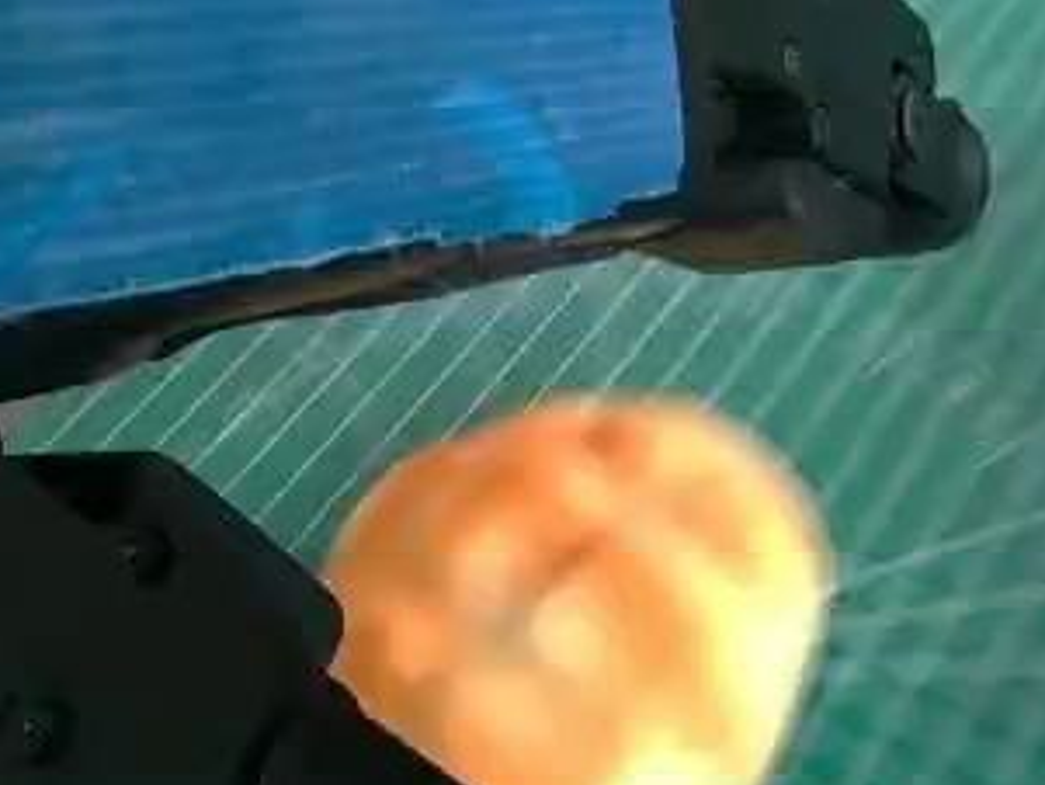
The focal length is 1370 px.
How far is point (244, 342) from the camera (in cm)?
26.9
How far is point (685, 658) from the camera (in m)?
0.179
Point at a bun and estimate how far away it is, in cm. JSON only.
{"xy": [581, 637], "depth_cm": 17.5}
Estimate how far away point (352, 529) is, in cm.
19.2
